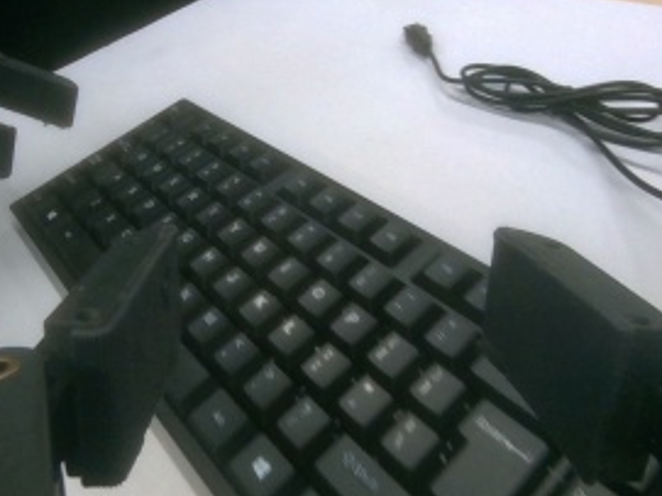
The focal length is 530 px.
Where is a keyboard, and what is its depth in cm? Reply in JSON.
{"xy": [340, 411], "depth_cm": 17.4}
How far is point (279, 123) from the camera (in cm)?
34.3
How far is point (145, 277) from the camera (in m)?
0.08
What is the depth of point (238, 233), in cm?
24.3
